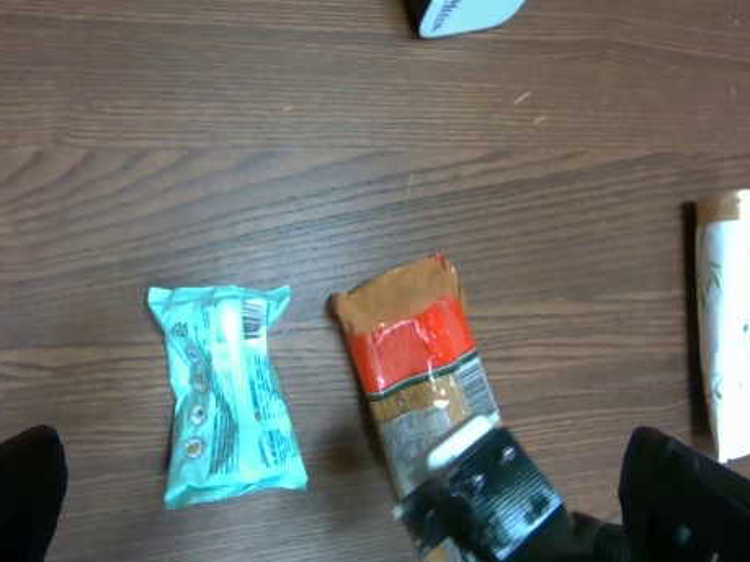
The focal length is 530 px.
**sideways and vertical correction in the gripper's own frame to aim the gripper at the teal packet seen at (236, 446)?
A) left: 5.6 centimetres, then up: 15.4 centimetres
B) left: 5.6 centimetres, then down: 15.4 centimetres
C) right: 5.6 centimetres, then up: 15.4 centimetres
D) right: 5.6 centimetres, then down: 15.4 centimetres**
B

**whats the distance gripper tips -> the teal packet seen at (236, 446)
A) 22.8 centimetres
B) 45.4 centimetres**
A

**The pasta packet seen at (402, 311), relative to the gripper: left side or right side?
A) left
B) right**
B

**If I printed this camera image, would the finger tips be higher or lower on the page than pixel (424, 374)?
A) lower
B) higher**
A

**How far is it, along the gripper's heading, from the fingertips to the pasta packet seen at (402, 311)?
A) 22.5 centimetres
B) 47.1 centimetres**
A

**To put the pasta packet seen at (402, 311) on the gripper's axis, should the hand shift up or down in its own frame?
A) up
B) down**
B

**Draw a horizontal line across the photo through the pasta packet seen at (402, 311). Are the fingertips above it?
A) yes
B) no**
B

